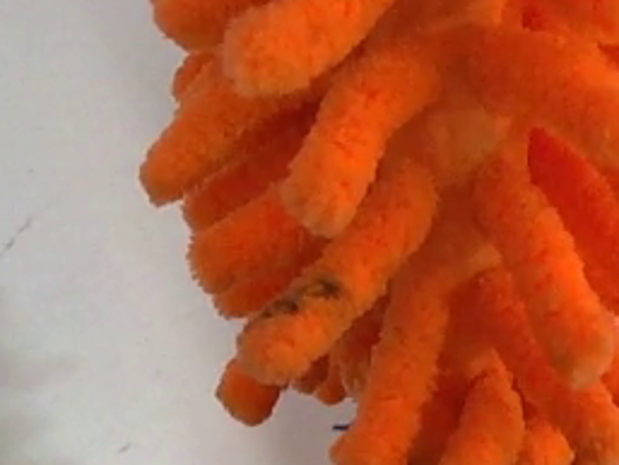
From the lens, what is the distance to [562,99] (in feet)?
0.270

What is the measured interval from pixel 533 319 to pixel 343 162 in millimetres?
23

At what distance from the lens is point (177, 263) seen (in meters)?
0.272

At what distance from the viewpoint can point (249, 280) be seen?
0.333 feet

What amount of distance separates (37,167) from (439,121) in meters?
0.186

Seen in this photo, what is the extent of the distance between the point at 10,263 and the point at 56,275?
0.44 inches

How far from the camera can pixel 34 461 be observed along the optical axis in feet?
0.858

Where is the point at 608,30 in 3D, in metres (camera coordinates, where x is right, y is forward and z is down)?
(0.027, 0.083, -0.018)

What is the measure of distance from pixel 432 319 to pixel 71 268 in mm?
183

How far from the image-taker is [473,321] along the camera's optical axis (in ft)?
0.314

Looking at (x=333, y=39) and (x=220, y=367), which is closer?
(x=333, y=39)

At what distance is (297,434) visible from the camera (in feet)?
0.940

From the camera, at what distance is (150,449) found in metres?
0.273

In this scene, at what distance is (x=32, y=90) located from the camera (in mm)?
257

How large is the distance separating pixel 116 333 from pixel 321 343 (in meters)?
0.186

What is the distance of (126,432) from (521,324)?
0.642ft

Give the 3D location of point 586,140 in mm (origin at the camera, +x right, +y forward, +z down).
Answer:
(24, 81, -8)

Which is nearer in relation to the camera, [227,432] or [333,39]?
[333,39]

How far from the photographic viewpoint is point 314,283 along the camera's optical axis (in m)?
0.091

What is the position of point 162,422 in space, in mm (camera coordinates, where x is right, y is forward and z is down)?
(-40, 273, 54)
